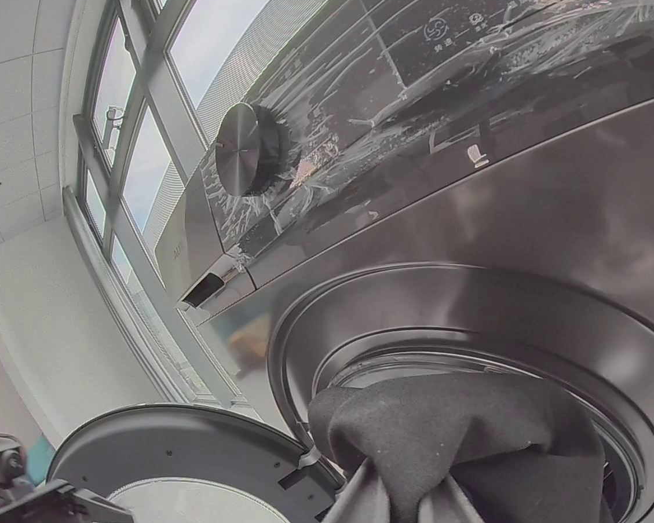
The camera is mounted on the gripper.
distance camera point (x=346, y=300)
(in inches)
approx. 8.2 in

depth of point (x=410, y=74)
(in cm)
approx. 11.7 cm

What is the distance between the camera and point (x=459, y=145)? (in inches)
approx. 4.7 in

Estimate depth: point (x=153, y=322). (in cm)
approx. 301.6 cm

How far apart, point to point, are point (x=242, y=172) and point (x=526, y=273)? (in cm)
approx. 17.6 cm

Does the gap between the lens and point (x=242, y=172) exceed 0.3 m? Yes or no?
no

